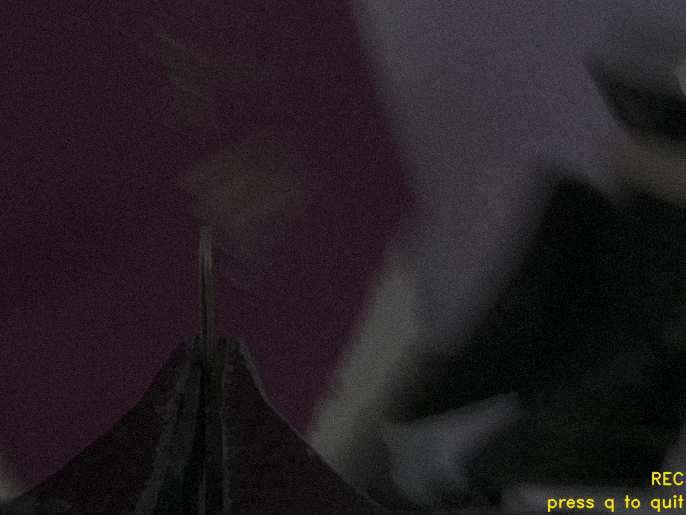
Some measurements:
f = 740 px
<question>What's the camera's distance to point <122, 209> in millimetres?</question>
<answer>395</answer>
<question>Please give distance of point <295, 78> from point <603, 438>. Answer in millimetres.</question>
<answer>370</answer>
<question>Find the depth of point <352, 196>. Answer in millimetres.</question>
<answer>659</answer>
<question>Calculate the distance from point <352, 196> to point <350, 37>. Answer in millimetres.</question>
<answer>144</answer>
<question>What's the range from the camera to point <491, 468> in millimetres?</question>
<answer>284</answer>
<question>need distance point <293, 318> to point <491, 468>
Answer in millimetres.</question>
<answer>296</answer>
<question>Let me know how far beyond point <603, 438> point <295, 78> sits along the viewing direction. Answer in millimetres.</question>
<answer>275</answer>
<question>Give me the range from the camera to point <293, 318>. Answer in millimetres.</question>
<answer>564</answer>
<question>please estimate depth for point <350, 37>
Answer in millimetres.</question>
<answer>662</answer>
